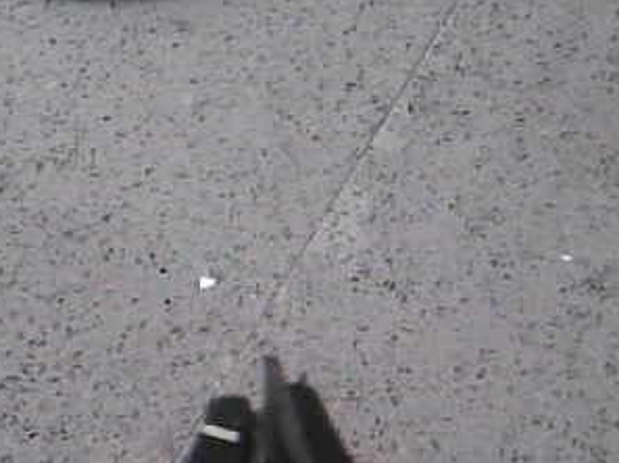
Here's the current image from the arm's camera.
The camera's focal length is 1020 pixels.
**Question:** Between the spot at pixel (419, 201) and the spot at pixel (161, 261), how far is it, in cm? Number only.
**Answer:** 8.6

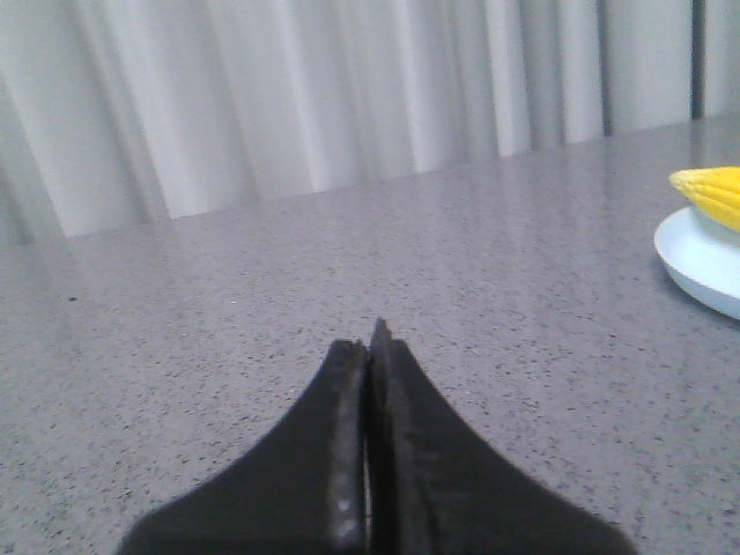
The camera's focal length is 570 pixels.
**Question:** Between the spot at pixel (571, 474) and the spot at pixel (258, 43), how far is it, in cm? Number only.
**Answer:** 56.7

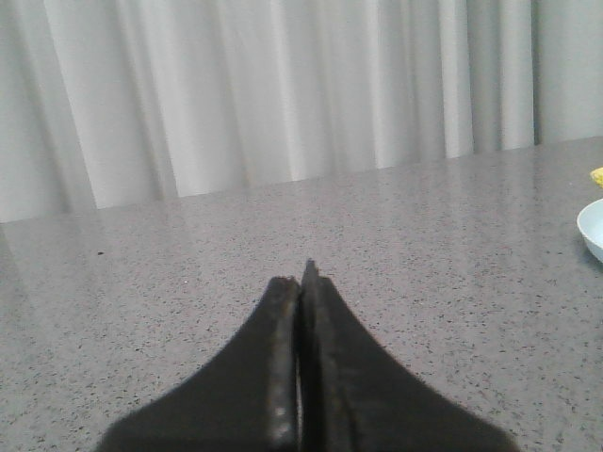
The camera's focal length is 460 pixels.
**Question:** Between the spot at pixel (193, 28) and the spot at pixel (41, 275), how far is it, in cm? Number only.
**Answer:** 38.0

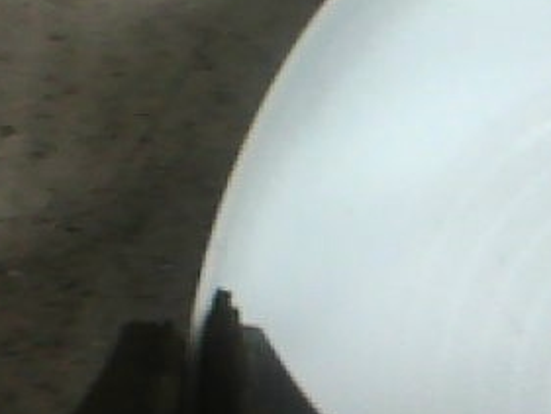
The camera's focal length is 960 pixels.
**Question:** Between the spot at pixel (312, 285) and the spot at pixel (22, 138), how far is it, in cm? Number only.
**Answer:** 8.8

